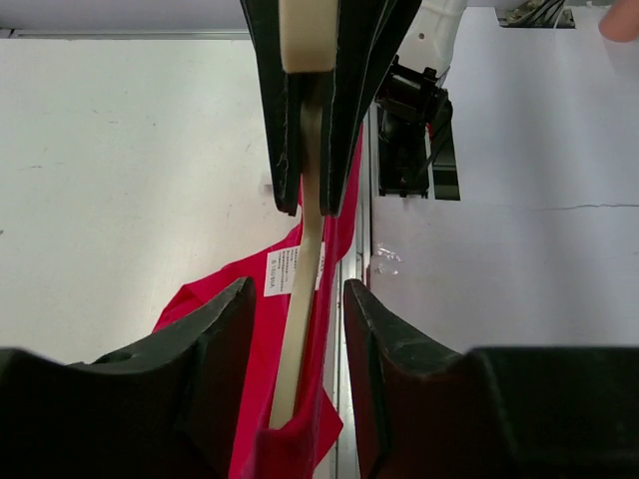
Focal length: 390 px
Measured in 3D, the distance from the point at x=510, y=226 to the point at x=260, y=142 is 38.5 cm.
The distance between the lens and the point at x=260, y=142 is 60.6 cm.
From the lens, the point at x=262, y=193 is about 57.0 cm away.
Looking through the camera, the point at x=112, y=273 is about 52.7 cm away.
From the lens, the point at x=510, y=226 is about 54.0 cm away.
